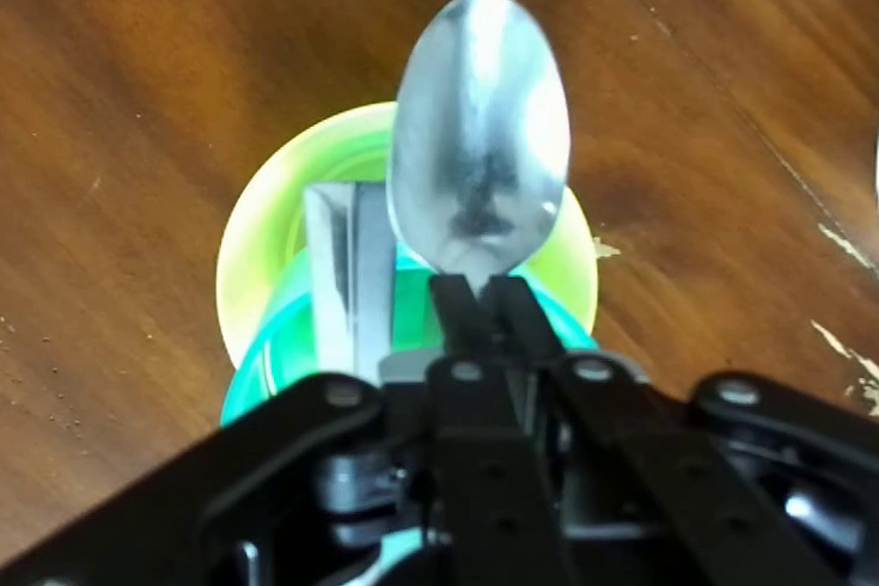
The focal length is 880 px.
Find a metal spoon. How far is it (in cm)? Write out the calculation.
Pixel: (478, 134)
Endpoints: (393, 127), (568, 153)
Size in the image = sqrt((568 - 393)^2 + (153 - 127)^2) = 177 px
True size: about 3.3 cm
Distance from the camera = focal length * true size / size in the image = 880 * 3.3 / 177 = 16.4 cm
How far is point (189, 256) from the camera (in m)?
0.327
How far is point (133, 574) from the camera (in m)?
0.088
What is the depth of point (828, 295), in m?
0.324
